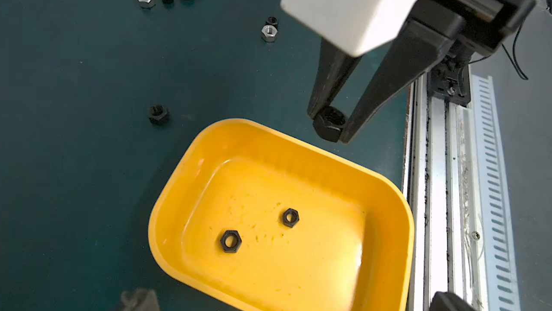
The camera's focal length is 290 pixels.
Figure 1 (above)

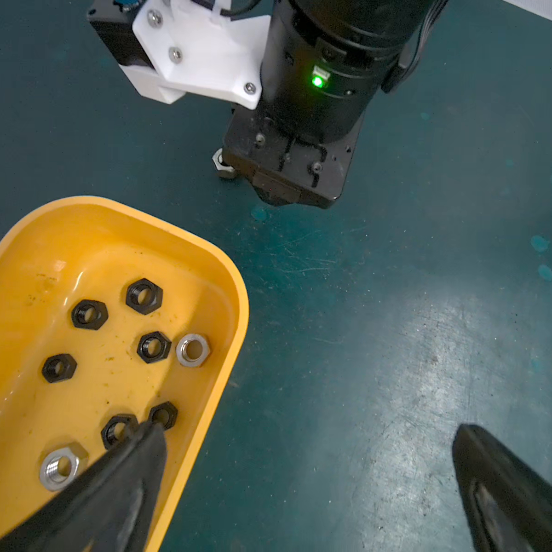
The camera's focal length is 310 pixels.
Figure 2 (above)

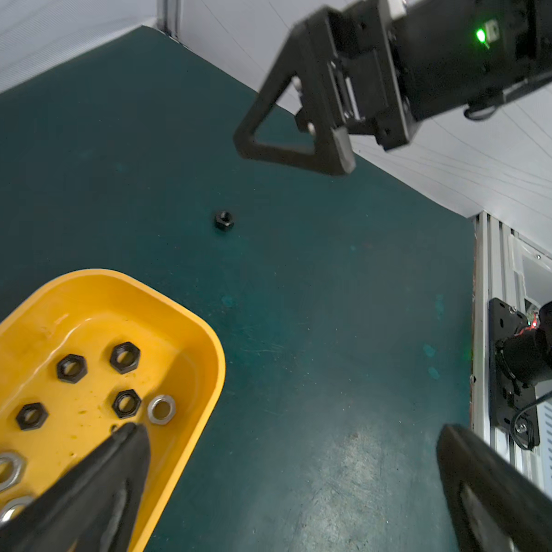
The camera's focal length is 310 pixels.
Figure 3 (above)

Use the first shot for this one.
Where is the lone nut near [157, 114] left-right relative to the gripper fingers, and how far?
Left: 6.9 in
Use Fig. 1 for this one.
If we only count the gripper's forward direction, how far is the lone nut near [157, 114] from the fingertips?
Approximately 11.4 in
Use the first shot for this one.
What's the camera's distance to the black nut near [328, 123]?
Approximately 7.2 in
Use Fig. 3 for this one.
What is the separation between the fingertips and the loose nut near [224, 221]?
Approximately 13.4 in
